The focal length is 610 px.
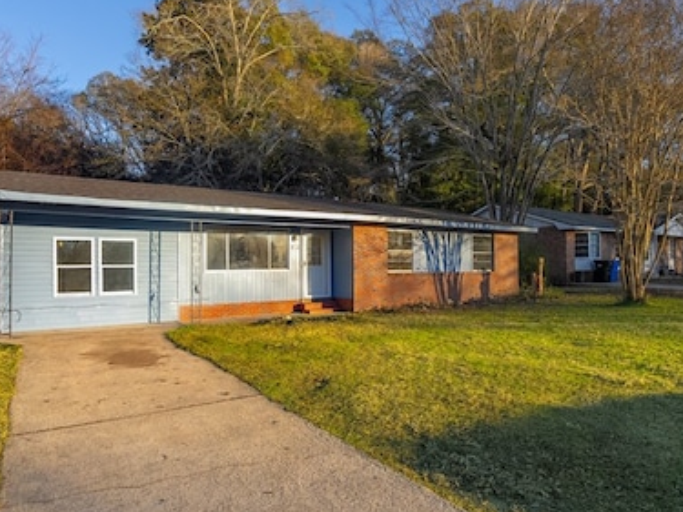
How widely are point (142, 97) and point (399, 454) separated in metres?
25.0

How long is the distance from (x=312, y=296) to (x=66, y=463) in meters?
10.9

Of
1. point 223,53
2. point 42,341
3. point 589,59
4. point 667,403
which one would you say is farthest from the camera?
point 223,53

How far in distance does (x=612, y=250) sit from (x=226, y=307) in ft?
70.6

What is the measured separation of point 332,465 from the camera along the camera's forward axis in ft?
14.5

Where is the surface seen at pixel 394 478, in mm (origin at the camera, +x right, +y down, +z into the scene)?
(368, 1530, 4161)

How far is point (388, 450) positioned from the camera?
4716mm

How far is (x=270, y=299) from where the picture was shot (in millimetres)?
14623

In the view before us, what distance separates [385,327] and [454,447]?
7.29m

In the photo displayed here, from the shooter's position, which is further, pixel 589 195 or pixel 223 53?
pixel 589 195

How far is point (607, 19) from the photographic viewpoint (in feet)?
54.5

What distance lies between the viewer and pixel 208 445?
497 cm

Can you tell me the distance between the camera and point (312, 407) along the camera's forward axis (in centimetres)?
598

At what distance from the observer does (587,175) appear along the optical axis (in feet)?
78.3

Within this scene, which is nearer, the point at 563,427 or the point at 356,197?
the point at 563,427

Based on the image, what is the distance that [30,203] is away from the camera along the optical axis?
11.3 meters

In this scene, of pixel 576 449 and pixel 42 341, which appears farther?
pixel 42 341

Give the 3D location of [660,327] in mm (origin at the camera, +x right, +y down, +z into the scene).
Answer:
(6229, 1387, 11526)

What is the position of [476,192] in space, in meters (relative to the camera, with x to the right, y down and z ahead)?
(7.72, -3.63, 34.36)

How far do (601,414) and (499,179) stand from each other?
67.6 ft

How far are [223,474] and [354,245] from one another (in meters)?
11.0

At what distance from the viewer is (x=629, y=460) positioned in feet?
14.3

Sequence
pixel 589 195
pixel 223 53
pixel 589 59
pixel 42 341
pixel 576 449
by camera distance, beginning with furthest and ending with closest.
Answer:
1. pixel 589 195
2. pixel 223 53
3. pixel 589 59
4. pixel 42 341
5. pixel 576 449
